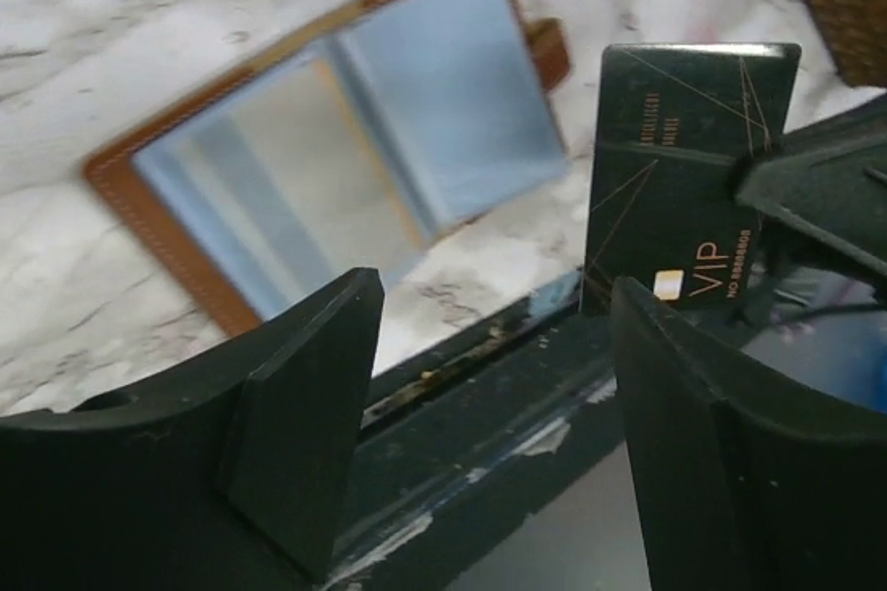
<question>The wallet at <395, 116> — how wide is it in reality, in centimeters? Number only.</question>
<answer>9.6</answer>
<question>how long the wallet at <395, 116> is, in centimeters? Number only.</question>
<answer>16.6</answer>
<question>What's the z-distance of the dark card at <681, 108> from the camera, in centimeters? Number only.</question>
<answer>16.9</answer>
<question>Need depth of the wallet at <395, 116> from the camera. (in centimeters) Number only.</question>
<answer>23.0</answer>
